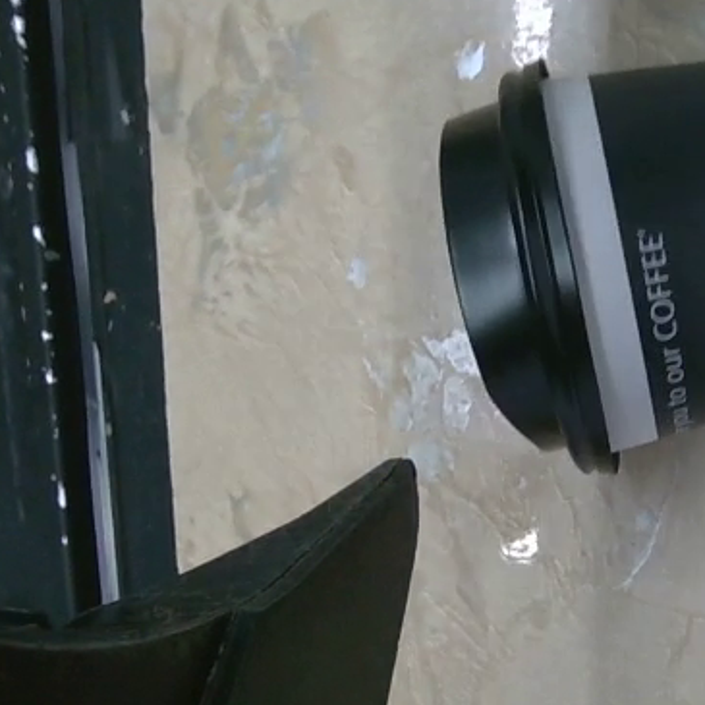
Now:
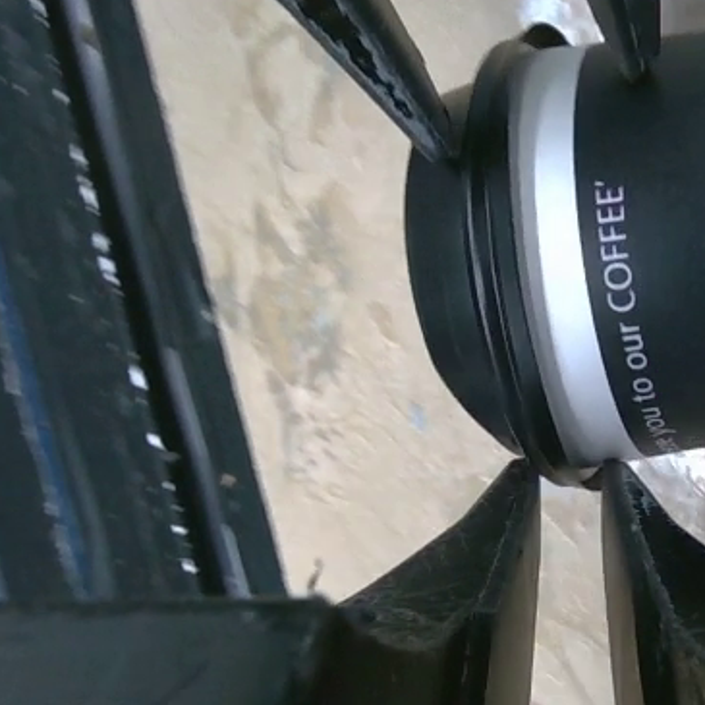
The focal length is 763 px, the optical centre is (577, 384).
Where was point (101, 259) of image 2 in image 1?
[16, 18]
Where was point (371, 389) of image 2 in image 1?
[314, 232]
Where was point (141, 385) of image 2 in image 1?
[35, 170]
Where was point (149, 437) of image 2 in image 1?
[34, 229]
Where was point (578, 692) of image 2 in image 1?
[460, 561]
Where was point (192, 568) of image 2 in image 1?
[51, 380]
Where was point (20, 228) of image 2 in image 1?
out of view
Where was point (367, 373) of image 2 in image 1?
[314, 216]
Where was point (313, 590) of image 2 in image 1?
[196, 425]
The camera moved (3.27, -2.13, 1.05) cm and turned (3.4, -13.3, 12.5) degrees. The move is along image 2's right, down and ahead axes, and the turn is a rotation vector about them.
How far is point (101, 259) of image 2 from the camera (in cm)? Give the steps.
In image 1: (16, 18)
Lens distortion: too large to triangulate
Estimated depth ≈ 27.3 cm
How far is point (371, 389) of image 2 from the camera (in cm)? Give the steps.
In image 1: (314, 232)
Lens distortion: small
Corrected for the turn = (314, 232) rotated by (-3.4, 13.3, -12.5) degrees = (481, 323)
Shift in x = 481 - 371 = 110 px
Pixels from centre = 481 - 577 = -96 px
Depth = (focal length · move right - pixels from centre · move ahead) / shift = (763 · 3.27 - (-96) · 1.05) / 110 = (2495.01 - (-100.8)) / 110 = 2595.81 / 110 = 23.6 cm
